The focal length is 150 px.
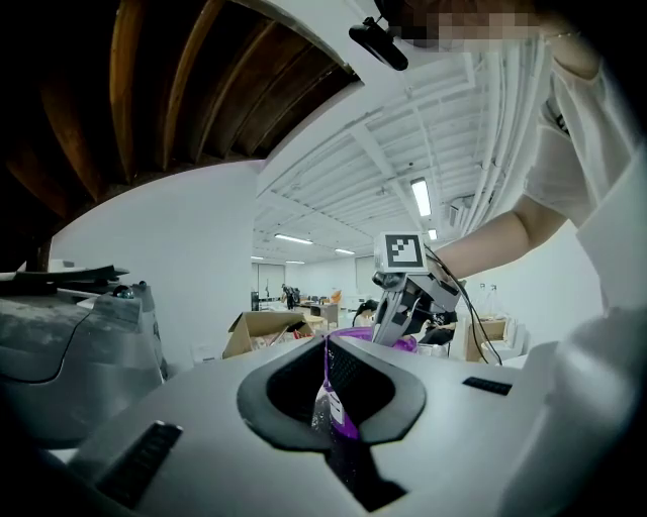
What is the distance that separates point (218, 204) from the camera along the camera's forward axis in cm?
122.3

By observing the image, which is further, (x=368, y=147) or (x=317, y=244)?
(x=317, y=244)

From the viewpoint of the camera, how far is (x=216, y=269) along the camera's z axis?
122.4 cm

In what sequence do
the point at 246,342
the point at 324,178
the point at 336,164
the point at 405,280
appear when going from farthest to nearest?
1. the point at 324,178
2. the point at 336,164
3. the point at 246,342
4. the point at 405,280

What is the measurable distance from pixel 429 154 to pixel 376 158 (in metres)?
0.602

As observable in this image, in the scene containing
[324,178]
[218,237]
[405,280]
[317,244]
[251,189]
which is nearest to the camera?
[405,280]

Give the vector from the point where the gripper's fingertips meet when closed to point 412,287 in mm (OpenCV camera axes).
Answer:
(126, -12, 99)

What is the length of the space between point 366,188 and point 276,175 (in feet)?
4.992

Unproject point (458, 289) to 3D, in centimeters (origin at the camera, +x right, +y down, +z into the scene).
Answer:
(22.7, 5.0, 20.6)

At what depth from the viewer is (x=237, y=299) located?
1386 mm

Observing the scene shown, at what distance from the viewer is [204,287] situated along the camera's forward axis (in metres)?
1.114

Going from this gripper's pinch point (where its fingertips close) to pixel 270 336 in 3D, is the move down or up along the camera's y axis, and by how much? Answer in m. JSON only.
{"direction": "down", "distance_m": 0.486}

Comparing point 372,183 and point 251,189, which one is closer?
point 251,189

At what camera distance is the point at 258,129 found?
41.07 inches

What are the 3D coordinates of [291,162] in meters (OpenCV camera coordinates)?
(-0.366, -1.091, 1.498)

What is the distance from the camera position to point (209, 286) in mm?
1156

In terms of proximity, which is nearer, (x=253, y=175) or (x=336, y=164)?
(x=253, y=175)

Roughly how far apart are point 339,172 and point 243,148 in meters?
1.332

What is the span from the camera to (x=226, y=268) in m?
1.312

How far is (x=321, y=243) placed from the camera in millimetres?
4671

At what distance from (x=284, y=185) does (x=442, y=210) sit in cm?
347.4

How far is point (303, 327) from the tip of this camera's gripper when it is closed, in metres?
1.189

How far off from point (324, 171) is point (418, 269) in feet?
7.378

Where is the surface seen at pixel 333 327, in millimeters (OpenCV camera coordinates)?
(276, 2198, 4643)

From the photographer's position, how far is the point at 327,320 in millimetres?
4695

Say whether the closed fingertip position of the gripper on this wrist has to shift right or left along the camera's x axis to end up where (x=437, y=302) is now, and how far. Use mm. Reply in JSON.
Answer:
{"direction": "right", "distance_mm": 170}
